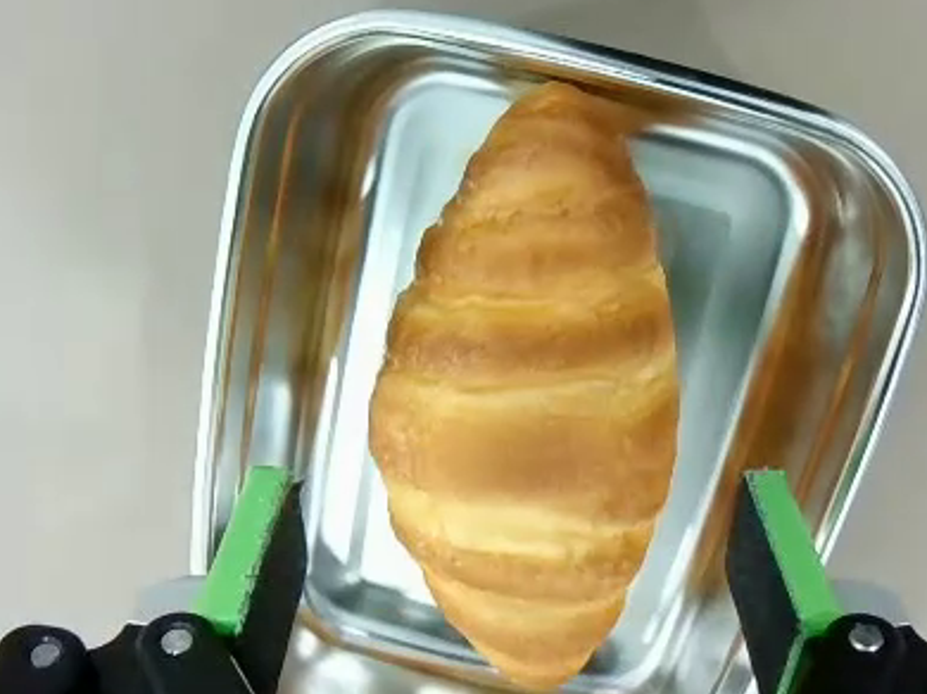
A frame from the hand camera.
Suppose you stand behind the camera facing the same way. Which shoulder, right or left, is the open steel container at pixel <248, 371> closer to? -> Left.
Would the open steel container at pixel <248, 371> mostly fit inside a crop of the image's left half? -> Yes.
